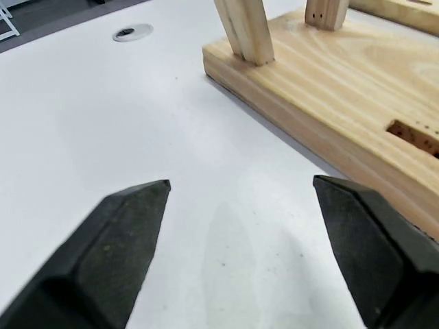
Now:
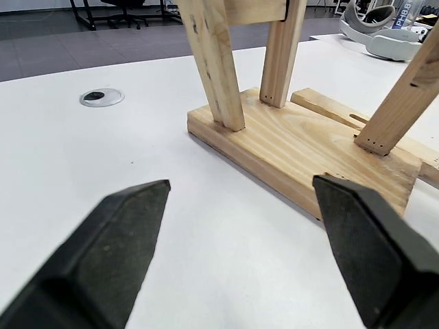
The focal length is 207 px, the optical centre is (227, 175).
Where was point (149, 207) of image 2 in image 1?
on the gripper
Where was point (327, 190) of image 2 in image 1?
on the gripper
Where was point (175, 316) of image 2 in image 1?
[258, 188]
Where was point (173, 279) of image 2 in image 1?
[248, 162]
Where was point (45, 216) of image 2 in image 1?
[116, 127]
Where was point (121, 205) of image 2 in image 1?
on the gripper
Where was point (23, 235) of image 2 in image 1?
[102, 142]
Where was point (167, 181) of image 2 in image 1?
on the gripper
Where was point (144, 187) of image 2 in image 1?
on the gripper
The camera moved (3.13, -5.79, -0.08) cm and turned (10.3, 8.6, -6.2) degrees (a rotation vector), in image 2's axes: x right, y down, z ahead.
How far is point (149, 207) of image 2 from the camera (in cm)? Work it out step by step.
In image 1: it moves with the camera, so can't triangulate
Estimated depth ≈ 8.0 cm
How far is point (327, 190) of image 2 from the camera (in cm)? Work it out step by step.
In image 1: it moves with the camera, so can't triangulate
Estimated depth ≈ 8.4 cm
